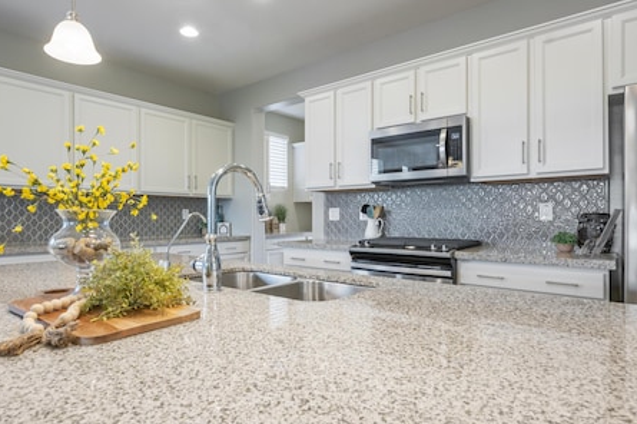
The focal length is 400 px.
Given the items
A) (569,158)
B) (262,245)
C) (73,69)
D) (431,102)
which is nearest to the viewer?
(569,158)

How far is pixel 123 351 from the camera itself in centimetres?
75

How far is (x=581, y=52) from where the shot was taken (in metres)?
2.50

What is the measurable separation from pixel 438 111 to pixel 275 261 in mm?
2533

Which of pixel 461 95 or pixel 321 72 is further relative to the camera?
pixel 321 72

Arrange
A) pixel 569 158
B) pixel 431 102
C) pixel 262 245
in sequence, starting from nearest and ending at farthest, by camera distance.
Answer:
pixel 569 158, pixel 431 102, pixel 262 245

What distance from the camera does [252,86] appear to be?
187 inches

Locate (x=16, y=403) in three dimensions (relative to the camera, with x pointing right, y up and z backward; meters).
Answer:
(-0.42, -0.26, -0.53)

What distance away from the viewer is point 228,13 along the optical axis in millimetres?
3158

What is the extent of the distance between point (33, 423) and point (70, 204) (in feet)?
2.79

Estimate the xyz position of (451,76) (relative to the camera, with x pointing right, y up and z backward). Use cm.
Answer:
(96, 98, -300)

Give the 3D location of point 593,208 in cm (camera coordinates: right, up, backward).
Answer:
(180, 2, -271)

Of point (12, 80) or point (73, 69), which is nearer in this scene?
point (12, 80)

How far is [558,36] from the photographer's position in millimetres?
2583

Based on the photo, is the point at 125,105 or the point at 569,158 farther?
the point at 125,105

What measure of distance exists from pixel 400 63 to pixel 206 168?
7.86ft

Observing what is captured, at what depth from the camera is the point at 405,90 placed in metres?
3.22

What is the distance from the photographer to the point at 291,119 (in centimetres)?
620

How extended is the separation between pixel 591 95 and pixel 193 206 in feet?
13.0

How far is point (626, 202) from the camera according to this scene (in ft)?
6.95

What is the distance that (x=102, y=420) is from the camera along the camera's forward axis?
1.62 feet

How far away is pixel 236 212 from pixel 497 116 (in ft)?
10.3

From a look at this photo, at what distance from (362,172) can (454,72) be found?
102cm
